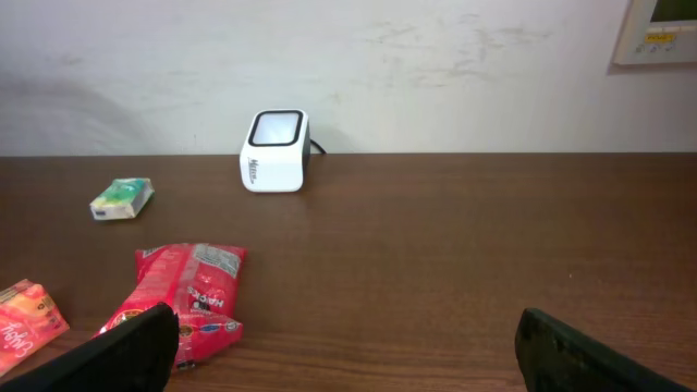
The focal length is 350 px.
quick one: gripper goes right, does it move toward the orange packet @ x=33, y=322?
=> No.
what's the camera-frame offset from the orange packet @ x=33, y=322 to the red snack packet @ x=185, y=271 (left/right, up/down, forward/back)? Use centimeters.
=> right: 11.4 / up: 3.7 / forward: 2.3
